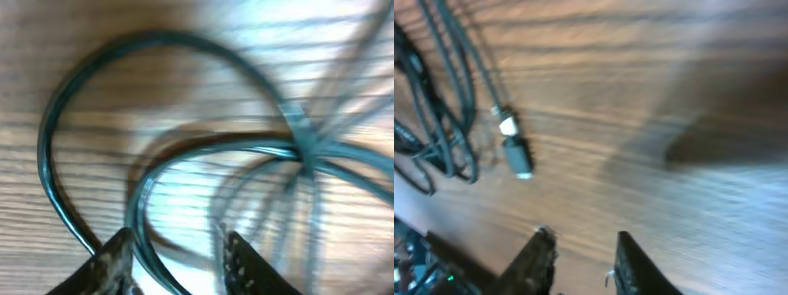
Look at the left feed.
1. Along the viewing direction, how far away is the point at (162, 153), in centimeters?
10.7
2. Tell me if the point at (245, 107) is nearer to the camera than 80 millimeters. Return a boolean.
False
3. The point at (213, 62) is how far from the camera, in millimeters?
93
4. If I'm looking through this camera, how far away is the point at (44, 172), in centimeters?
10.5
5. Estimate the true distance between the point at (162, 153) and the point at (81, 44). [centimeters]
4.9
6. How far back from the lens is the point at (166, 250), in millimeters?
131
